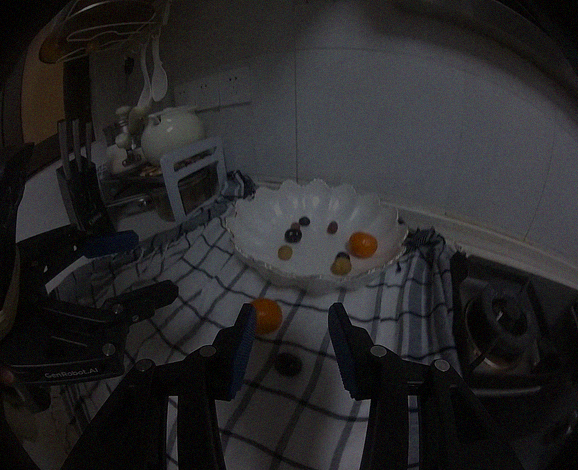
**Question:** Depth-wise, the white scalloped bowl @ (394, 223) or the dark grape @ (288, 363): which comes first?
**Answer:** the dark grape

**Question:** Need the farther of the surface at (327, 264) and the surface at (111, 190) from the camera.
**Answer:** the surface at (111, 190)

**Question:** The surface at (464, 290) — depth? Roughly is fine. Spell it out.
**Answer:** two hundred seventy-three millimetres

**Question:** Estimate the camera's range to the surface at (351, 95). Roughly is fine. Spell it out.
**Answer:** three hundred thirty-seven millimetres

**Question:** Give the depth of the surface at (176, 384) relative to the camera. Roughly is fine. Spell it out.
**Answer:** sixty-three millimetres

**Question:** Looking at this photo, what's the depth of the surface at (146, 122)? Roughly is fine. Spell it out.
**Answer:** three hundred fifty-four millimetres

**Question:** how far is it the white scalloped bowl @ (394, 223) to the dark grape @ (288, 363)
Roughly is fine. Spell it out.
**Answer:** two hundred seventy-three millimetres

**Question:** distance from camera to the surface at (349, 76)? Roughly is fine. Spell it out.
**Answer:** three hundred fourteen millimetres

